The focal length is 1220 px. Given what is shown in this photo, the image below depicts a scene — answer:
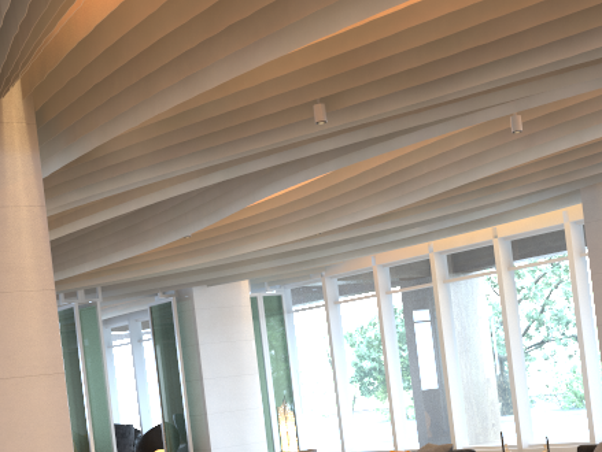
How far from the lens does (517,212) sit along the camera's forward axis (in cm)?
1700

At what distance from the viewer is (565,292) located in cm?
1861

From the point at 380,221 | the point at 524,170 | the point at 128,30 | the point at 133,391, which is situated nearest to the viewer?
the point at 128,30

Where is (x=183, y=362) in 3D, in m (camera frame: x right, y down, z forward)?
(-2.12, 2.44, 21.71)

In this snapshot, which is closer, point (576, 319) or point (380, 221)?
point (380, 221)

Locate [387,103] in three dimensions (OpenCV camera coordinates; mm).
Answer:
(622, -883, 9156)

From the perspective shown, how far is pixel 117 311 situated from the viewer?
25.7 m

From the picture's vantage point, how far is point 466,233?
19825 mm

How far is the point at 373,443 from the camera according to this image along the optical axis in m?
21.8

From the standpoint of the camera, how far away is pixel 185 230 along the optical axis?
47.6 ft

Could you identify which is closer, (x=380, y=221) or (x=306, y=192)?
(x=306, y=192)

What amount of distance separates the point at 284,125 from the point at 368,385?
12.8m

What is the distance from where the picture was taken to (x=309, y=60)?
8.87 m

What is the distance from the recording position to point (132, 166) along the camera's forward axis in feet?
34.5

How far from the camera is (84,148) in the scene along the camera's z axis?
9.18 metres

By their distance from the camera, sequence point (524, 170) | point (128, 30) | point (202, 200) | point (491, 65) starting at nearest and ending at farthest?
point (128, 30)
point (491, 65)
point (202, 200)
point (524, 170)

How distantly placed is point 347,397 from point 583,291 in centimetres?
563

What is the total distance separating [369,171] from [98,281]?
250 inches

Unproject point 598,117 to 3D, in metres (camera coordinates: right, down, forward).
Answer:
(2.63, -0.94, 11.26)

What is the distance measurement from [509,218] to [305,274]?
20.4 feet

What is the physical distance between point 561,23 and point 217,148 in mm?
3114

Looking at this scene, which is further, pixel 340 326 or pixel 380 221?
pixel 340 326

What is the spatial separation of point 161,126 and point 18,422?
2.80 meters
